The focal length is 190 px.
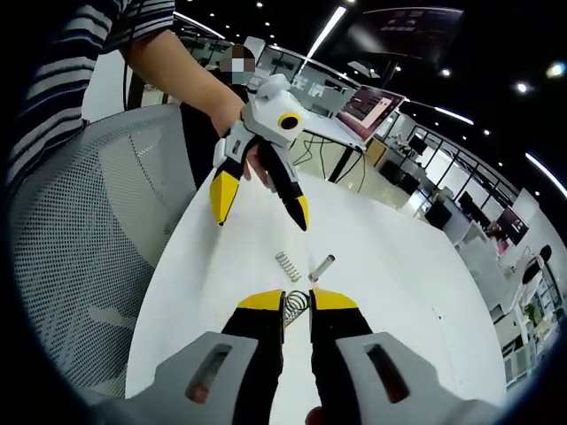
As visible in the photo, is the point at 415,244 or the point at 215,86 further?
the point at 415,244

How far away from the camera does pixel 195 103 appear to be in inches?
8.49

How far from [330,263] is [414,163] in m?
5.250

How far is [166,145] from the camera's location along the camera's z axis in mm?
237

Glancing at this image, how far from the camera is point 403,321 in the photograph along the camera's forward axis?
267 mm

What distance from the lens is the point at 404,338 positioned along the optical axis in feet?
0.770

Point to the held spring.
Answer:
(297, 305)

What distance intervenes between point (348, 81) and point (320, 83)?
0.854m

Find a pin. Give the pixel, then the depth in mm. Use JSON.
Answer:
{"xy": [321, 267], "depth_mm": 266}

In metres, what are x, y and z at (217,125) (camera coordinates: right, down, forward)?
(-0.105, -0.122, 0.234)

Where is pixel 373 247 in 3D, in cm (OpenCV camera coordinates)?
(20.3, 9.2, 42.6)

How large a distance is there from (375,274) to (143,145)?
18.52 inches

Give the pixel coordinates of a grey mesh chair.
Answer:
[81, 247]

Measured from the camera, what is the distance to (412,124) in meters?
4.661

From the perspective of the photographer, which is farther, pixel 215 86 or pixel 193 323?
pixel 215 86

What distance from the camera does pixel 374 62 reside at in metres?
3.335

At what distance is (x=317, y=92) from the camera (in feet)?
15.050

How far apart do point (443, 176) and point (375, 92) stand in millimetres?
5227

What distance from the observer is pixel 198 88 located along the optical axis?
0.656ft

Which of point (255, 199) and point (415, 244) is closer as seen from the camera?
point (255, 199)
